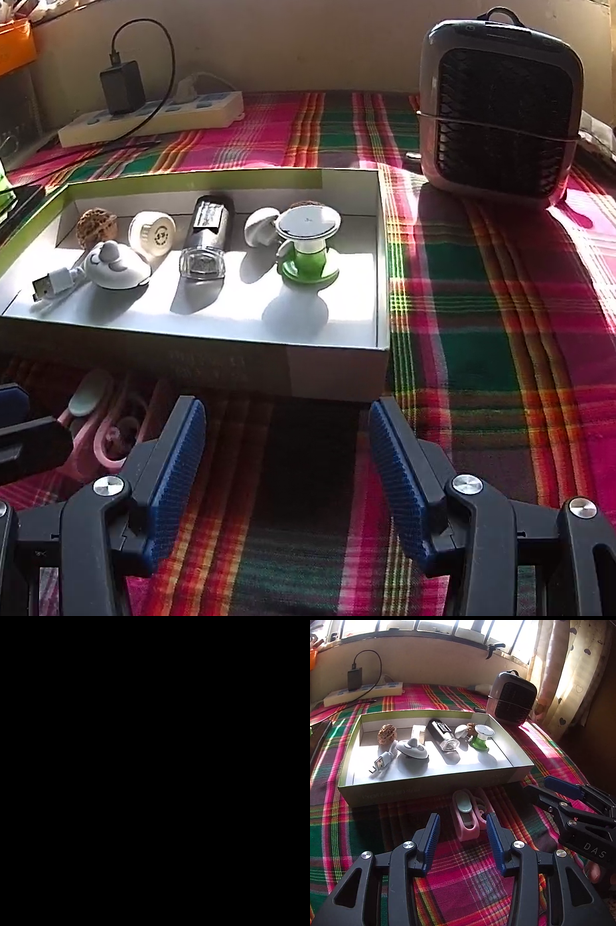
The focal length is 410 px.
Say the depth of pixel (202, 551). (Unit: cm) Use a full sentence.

Along the camera's viewing axis, pixel (202, 551) is 12.7 cm out.

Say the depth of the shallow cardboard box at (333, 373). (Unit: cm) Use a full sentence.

Along the camera's viewing axis, the shallow cardboard box at (333, 373) is 15.6 cm out.

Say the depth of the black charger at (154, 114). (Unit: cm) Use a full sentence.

Along the camera's viewing axis, the black charger at (154, 114) is 42.1 cm out.

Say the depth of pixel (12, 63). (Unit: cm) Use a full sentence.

Along the camera's viewing axis, pixel (12, 63) is 39.6 cm out.

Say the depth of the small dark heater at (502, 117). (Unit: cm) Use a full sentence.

Along the camera's viewing axis, the small dark heater at (502, 117) is 22.8 cm out.

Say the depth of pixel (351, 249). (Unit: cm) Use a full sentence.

Along the camera's viewing axis, pixel (351, 249) is 24.4 cm out.

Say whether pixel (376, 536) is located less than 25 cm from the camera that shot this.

yep

